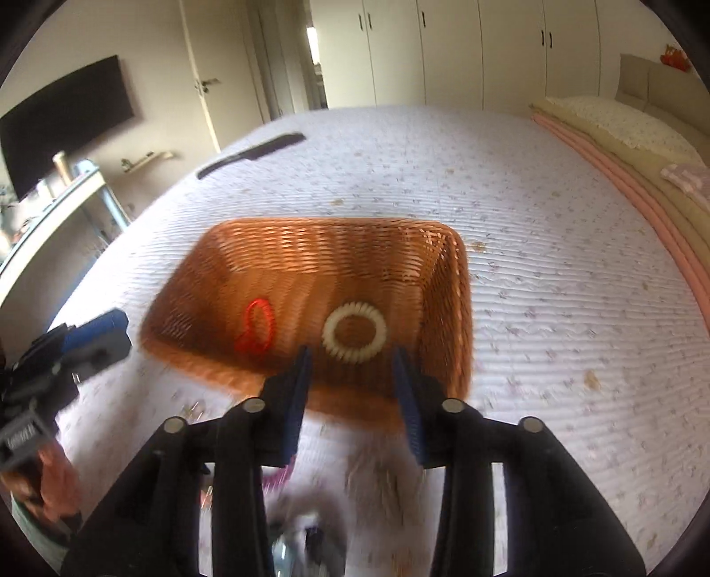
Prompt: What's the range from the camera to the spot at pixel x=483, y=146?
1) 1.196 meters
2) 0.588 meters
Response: 2

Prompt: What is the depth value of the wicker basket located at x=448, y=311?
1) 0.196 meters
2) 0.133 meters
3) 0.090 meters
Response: 1

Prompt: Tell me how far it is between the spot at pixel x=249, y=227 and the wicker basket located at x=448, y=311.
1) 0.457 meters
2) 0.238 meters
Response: 2

